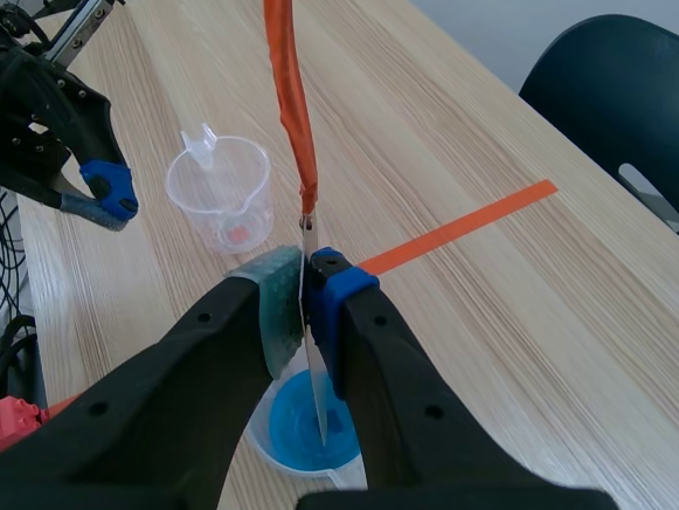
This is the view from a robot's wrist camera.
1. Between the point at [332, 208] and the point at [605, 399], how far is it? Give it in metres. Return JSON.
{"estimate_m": 0.309}
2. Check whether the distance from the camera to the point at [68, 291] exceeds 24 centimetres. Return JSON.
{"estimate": true}
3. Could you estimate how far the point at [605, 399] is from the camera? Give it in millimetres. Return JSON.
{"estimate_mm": 368}
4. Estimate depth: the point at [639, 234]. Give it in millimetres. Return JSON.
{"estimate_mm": 449}
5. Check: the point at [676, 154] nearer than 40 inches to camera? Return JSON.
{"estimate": true}
